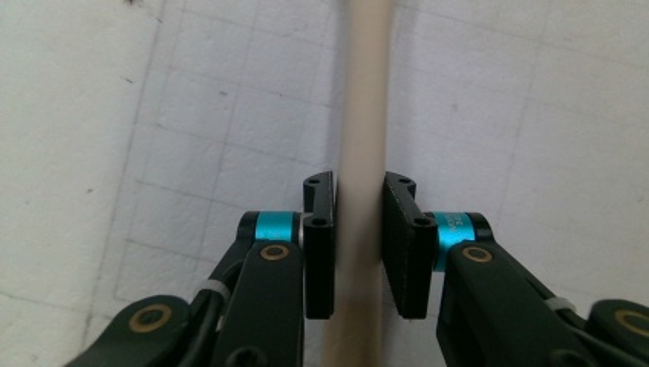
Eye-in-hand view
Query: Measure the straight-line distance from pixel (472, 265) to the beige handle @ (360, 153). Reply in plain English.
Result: distance from pixel (472, 265) to the beige handle @ (360, 153) is roughly 41 mm
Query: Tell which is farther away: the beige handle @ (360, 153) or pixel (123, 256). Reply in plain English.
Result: Of the beige handle @ (360, 153) and pixel (123, 256), the one sitting further away is pixel (123, 256).
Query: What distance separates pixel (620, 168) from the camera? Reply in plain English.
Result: The z-distance from the camera to pixel (620, 168) is 115 mm.
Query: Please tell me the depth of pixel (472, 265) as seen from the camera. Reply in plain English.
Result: Pixel (472, 265) appears at a camera distance of 64 mm.
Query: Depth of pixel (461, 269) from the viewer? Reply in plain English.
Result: The camera sees pixel (461, 269) at a depth of 63 mm.
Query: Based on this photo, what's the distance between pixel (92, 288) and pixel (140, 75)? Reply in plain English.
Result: The actual distance between pixel (92, 288) and pixel (140, 75) is close to 75 mm.
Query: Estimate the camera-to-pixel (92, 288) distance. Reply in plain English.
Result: In this image, the depth of pixel (92, 288) is roughly 113 mm.
